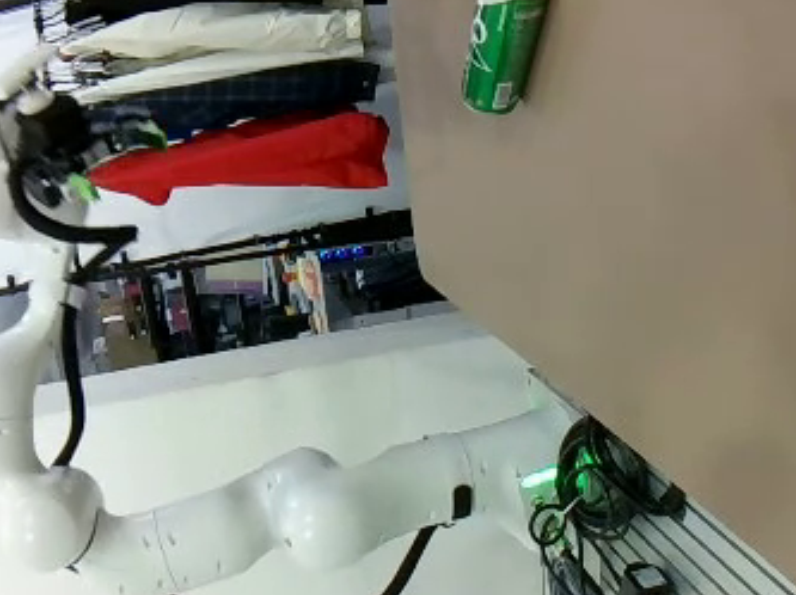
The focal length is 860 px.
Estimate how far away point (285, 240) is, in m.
2.90
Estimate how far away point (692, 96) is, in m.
0.48
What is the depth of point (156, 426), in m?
2.07
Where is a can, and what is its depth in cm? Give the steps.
Position in the image: (500, 29)
Opposite edges: (470, 28), (539, 41)
Size in the image = sqrt((539 - 470)^2 + (41 - 28)^2) = 70 px
Actual size ≈ 5.5 cm
Distance from the camera = focal length * actual size / size in the image = 860 * 5.5 / 70 = 67.6 cm
